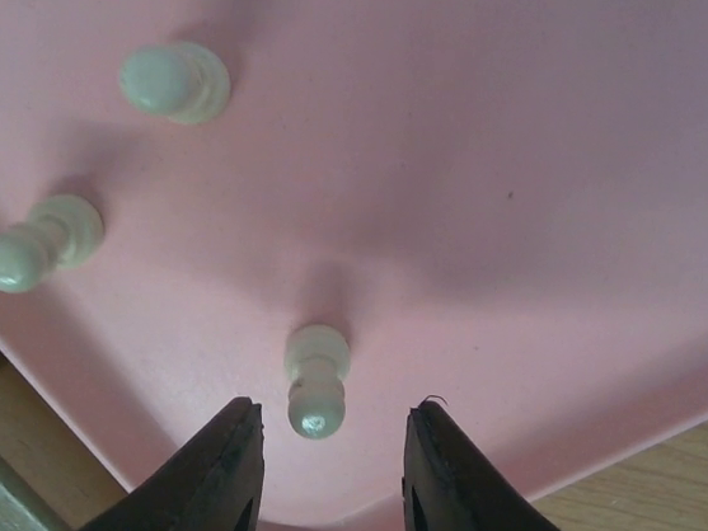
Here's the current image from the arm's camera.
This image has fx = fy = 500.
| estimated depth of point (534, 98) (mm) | 106 |
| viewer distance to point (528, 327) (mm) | 124 |
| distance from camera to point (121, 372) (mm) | 120 |
